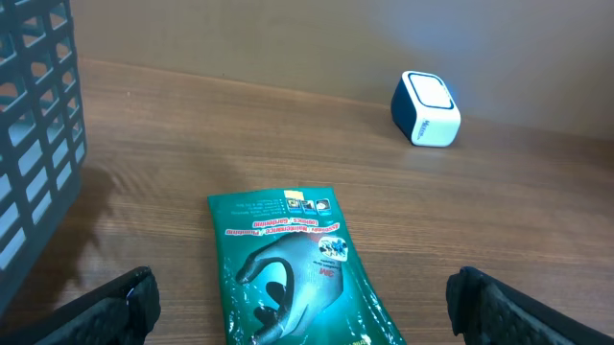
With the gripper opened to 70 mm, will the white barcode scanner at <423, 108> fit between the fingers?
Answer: Nope.
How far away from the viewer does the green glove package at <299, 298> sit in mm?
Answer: Roughly 246 mm.
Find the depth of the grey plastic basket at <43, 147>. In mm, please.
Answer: Roughly 229 mm.
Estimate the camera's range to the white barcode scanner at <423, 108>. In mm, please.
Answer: Roughly 507 mm.
